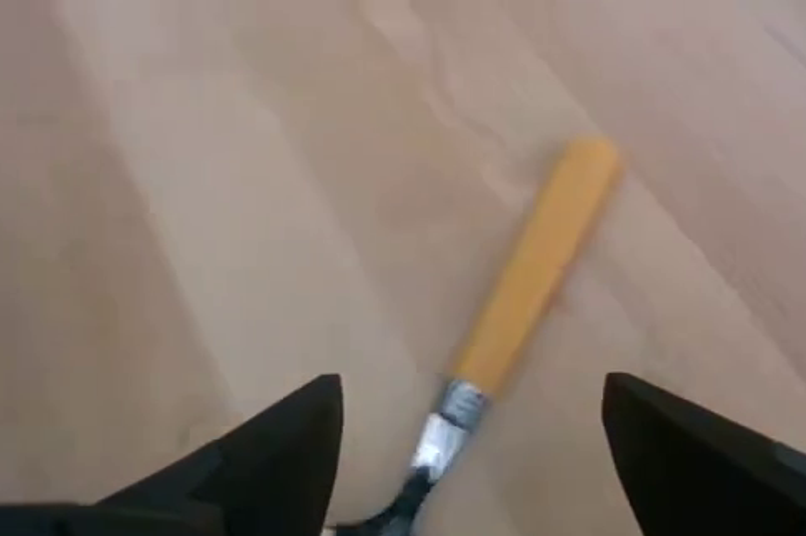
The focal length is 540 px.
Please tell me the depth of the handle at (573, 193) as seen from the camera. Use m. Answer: 0.17 m.
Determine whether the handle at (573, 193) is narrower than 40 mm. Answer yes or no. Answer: Yes.
